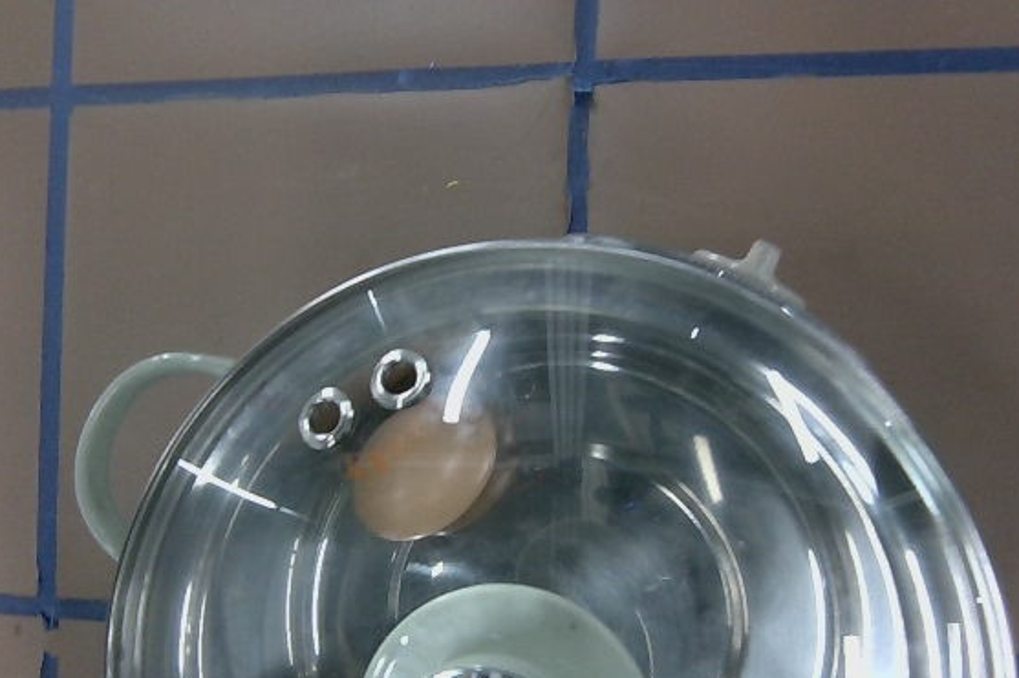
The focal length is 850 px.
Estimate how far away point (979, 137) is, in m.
0.333
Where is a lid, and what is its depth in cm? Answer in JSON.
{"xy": [366, 503], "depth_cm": 28.5}
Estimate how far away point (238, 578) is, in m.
0.261
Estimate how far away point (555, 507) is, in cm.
29.6
